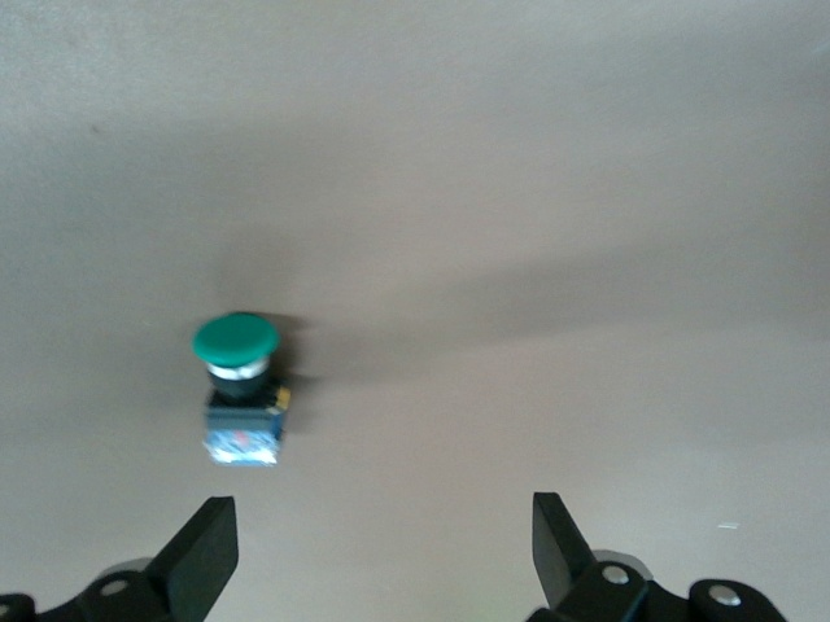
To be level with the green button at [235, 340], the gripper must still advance 0.080 m.
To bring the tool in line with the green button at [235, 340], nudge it left.
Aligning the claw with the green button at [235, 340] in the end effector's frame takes 0.078 m left and 0.044 m up.
